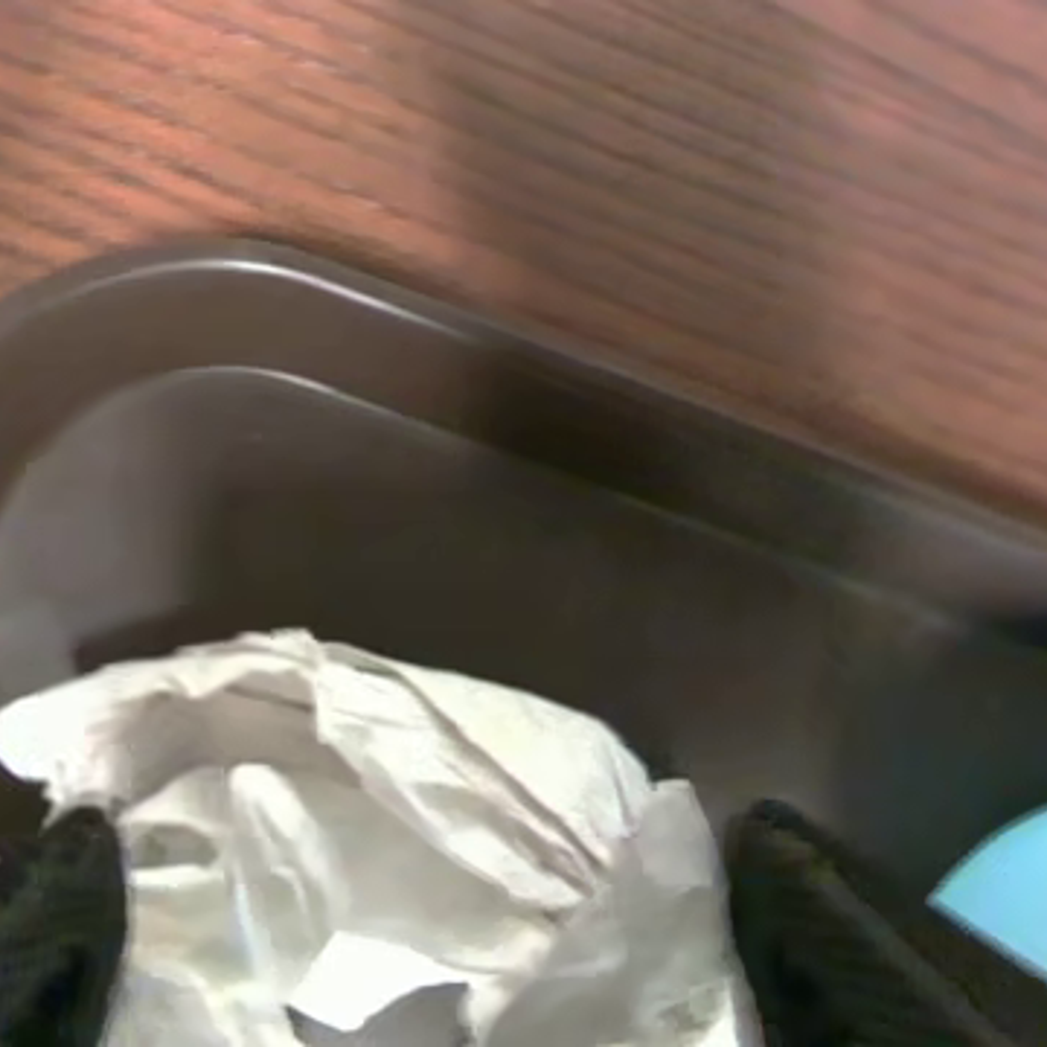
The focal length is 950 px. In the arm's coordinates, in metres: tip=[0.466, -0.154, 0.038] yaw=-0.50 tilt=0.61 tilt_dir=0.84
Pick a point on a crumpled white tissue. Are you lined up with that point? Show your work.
Crumpled white tissue: at (356, 769)
Where the gripper would land if lowered vertically: (388, 832)
Error right in the picture ≈ -0.002 m
Error up in the picture ≈ 0.007 m
Picture right, in the arm's axes = (cos(yaw), sin(yaw)) = (cos(-0.50), sin(-0.50)) = (0.878, -0.479)
Picture up, in the arm's axes = (-sin(yaw), cos(yaw)) = (0.479, 0.878)
Move = error right × picture right + error up × picture up = -0.002 × (0.878, -0.479) + 0.007 × (0.479, 0.878) = (0.002, 0.007) m
Target = tip + move = (0.466, -0.154) + (0.002, 0.007) = (0.468, -0.147) m
Length of the move = √(0.002² + 0.007²) = 0.007 m
Lined up (within 0.02 m)? 0.007 < 0.02, so yes
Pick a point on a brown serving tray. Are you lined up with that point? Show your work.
Brown serving tray: at (440, 350)
Where the gripper would land if lowered vertically: (388, 832)
Error right in the picture ≈ 0.009 m
Error up in the picture ≈ 0.064 m
Picture right, in the arm's axes = (cos(yaw), sin(yaw)) = (cos(-0.50), sin(-0.50)) = (0.878, -0.479)
Picture up, in the arm's axes = (-sin(yaw), cos(yaw)) = (0.479, 0.878)
Move = error right × picture right + error up × picture up = 0.009 × (0.878, -0.479) + 0.064 × (0.479, 0.878) = (0.039, 0.052) m
Target = tip + move = (0.466, -0.154) + (0.039, 0.052) = (0.505, -0.102) m
Length of the move = √(0.039² + 0.052²) = 0.065 m
Lined up (within 0.02 m)? 0.065 ≥ 0.02, so no
